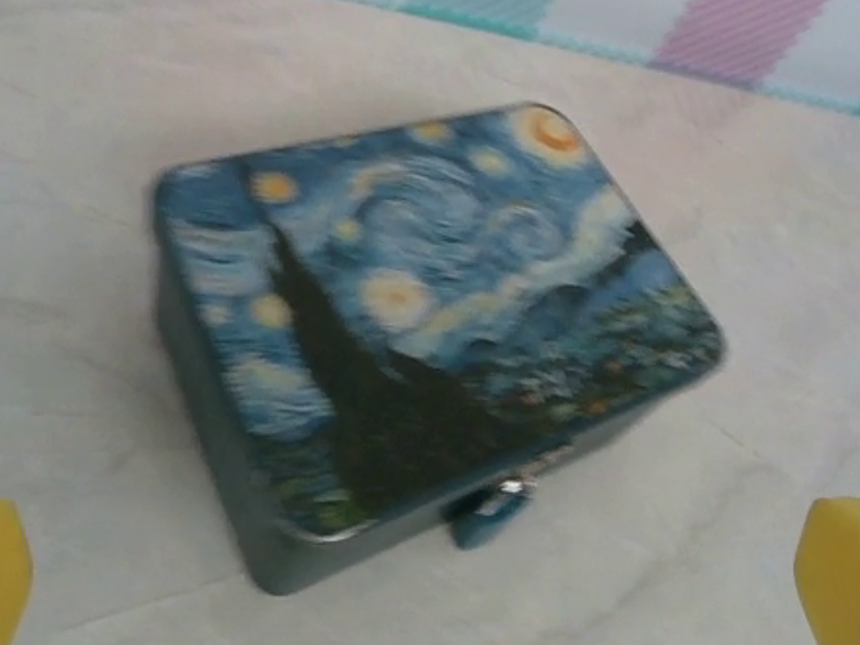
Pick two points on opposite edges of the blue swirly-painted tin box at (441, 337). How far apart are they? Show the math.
Physical size ≈ 14.9 cm
Opposite edges: (387, 129), (493, 533)
Size in the image = √((493 - 387)² + (533 - 129)²) = 418 px
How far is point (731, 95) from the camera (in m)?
0.510
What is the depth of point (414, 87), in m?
0.421
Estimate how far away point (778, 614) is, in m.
0.300
